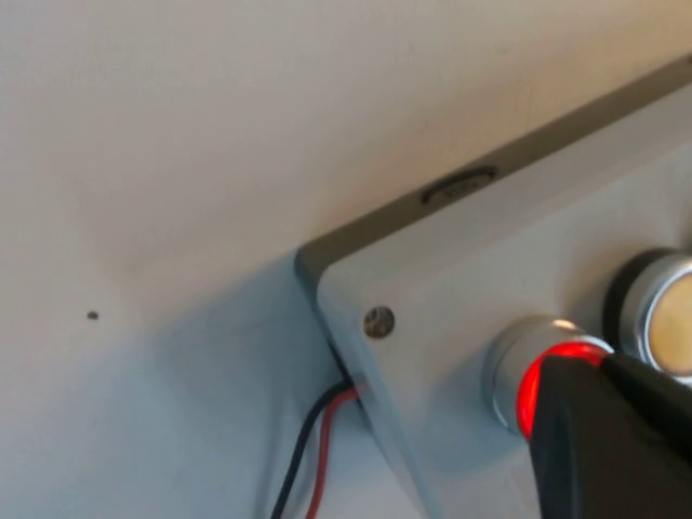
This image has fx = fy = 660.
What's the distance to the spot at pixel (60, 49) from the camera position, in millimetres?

Around 198 millimetres.

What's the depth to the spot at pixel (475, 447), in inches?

Around 6.4 inches.

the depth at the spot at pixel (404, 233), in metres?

Around 0.173 metres.

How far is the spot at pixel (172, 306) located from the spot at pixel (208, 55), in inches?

Around 3.2 inches.

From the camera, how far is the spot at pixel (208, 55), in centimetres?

Around 20.7 centimetres.

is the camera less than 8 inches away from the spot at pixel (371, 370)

Yes.

